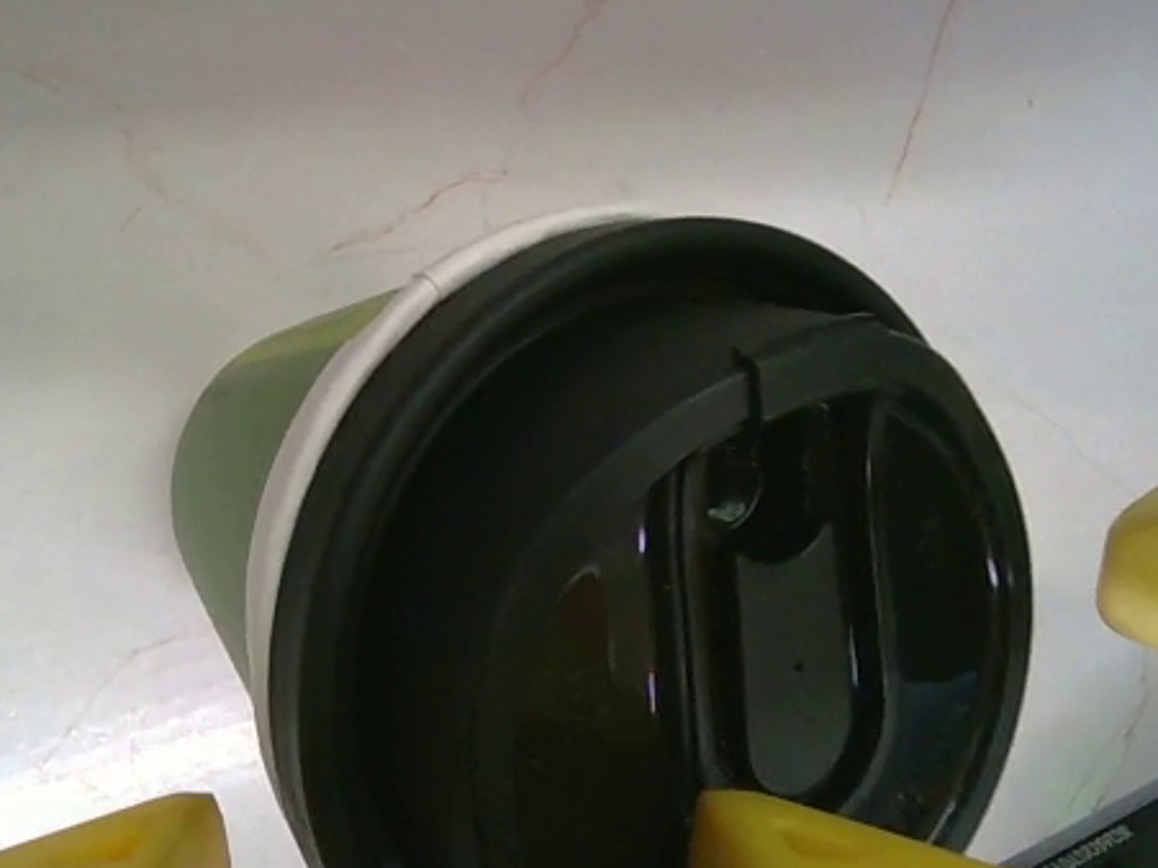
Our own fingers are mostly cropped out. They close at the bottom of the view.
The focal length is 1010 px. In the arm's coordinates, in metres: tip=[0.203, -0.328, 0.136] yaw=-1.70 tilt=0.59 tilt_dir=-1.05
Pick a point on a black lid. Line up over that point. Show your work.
Black lid: pixel (645, 653)
Where the gripper would land: (457, 844)
Error right in the image ≈ 0.013 m
Error up in the image ≈ 0.019 m
Image right, in the arm's axes = (cos(yaw), sin(yaw)) = (cos(-1.70), sin(-1.70)) = (-0.129, -0.992)
Image up, in the arm's axes = (-sin(yaw), cos(yaw)) = (0.992, -0.129)
Move = error right × image right + error up × image up = 0.013 × (-0.129, -0.992) + 0.019 × (0.992, -0.129) = (0.017, -0.015) m
New position = tip + move = (0.203, -0.328) + (0.017, -0.015) = (0.220, -0.343) m
Distance to move = √(0.017² + (-0.015)²) = 0.023 m
Lined up before the move (within 0.02 m)? 0.023 ≥ 0.02, so no
